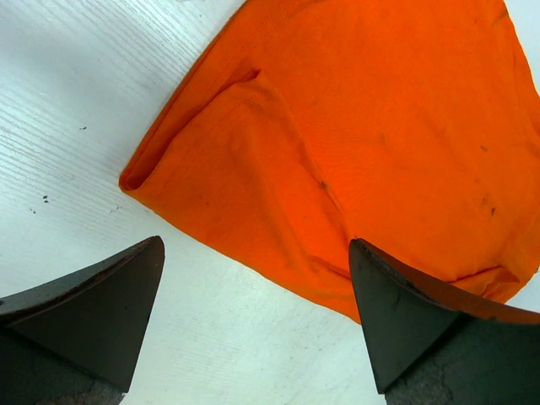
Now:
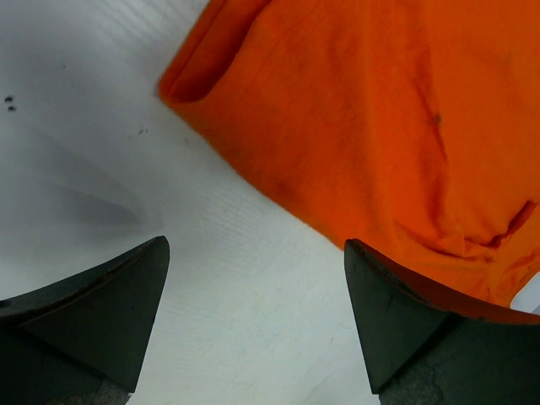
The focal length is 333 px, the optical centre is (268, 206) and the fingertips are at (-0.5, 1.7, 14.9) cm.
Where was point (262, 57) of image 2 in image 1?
[179, 160]
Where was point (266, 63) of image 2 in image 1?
[182, 163]
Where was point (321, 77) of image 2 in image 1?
[224, 166]
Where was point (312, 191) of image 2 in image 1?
[234, 238]
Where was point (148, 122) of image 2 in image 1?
[119, 203]
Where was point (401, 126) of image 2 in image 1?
[297, 191]
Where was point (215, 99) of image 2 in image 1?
[151, 186]
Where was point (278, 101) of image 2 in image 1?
[195, 182]
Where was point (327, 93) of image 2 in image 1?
[231, 174]
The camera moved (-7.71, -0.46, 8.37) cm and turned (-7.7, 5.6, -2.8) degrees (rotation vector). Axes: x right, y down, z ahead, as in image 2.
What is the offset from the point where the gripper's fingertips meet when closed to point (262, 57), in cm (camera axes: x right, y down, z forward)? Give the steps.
Same point in image 1: (179, 160)
Lens distortion: small
Corrected for the turn = (179, 160) rotated by (7.7, -5.6, 2.8) degrees = (143, 105)
Shift in x = 143 − 262 = -119 px
Pixels from centre = 143 − 268 = -125 px
Depth = (focal length × move right − pixels from centre × move ahead) ÷ shift = (333 × (-7.71) − (-125) × 8.37) ÷ (-119) = (-2567.43 − (-1046.25)) ÷ (-119) = -1521.18 ÷ (-119) = 12.8 cm
Right of the camera = (x − centre x) × depth ÷ focal length = (262 − 268) × 12.8 ÷ 333 = -0.2 cm
Down from the camera = (y − centre y) × depth ÷ focal length = (57 − 206) × 12.8 ÷ 333 = -5.7 cm
From the fingertips = (right, down, depth) − fingertips = (-0.2, -5.7, 12.8) − (-0.5, 1.7, 14.9) = (0.3, -7.4, -2.1) cm
If I closed now, would that point be between the fingertips? no
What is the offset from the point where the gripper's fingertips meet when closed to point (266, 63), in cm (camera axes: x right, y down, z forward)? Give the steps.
Same point in image 1: (182, 163)
Lens distortion: small
Corrected for the turn = (182, 163) rotated by (7.7, -5.6, 2.8) degrees = (147, 109)
Shift in x = 147 − 266 = -119 px
Pixels from centre = 147 − 268 = -121 px
Depth = (focal length × move right − pixels from centre × move ahead) ÷ shift = (333 × (-7.71) − (-121) × 8.37) ÷ (-119) = (-2567.43 − (-1012.77)) ÷ (-119) = -1554.66 ÷ (-119) = 13.1 cm
Right of the camera = (x − centre x) × depth ÷ focal length = (266 − 268) × 13.1 ÷ 333 = -0.1 cm
Down from the camera = (y − centre y) × depth ÷ focal length = (63 − 206) × 13.1 ÷ 333 = -5.6 cm
From the fingertips = (right, down, depth) − fingertips = (-0.1, -5.6, 13.1) − (-0.5, 1.7, 14.9) = (0.4, -7.3, -1.8) cm
If I closed now, would that point be between the fingertips? no
